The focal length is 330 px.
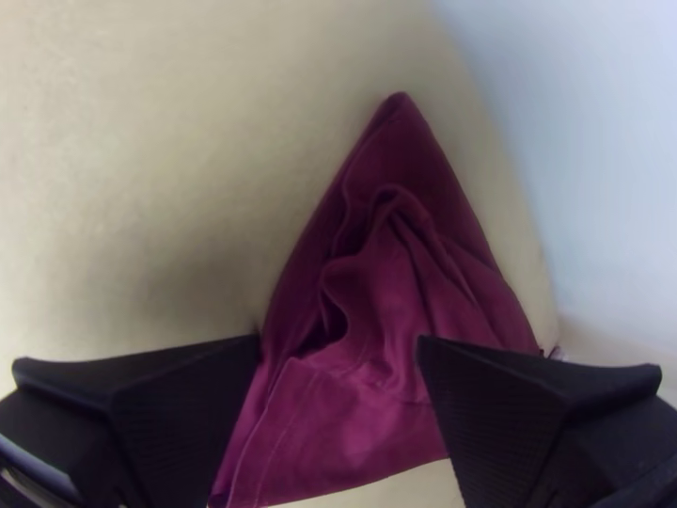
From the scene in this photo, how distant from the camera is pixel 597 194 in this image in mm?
369

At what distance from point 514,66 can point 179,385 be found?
1.273ft

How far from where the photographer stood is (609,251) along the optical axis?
1.530 feet

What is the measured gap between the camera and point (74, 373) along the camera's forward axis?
0.05 meters

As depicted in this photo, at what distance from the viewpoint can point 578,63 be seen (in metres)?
0.22

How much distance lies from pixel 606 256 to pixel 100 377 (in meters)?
0.73

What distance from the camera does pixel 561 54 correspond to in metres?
0.22

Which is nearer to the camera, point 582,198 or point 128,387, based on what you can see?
point 128,387

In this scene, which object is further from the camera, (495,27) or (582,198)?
(582,198)

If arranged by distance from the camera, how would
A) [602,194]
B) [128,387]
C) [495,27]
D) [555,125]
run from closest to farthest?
1. [128,387]
2. [495,27]
3. [555,125]
4. [602,194]

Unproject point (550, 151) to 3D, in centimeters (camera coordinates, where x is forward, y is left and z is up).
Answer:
(36.0, -29.0, 14.1)

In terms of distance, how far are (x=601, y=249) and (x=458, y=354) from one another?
0.63 m

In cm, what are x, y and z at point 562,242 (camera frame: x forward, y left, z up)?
(53.0, -44.3, 2.5)

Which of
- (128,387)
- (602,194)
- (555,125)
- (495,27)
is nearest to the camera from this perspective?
(128,387)

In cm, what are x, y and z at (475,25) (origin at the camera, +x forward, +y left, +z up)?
(24.9, -14.0, 23.3)

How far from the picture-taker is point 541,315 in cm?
40.2

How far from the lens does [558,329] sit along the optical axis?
589 mm

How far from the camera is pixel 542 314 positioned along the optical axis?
405mm

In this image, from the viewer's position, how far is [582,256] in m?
0.54

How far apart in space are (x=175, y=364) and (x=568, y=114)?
0.42 m

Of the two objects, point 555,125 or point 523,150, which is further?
point 523,150

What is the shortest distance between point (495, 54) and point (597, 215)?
0.33 m

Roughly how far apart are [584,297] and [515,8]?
77.9cm
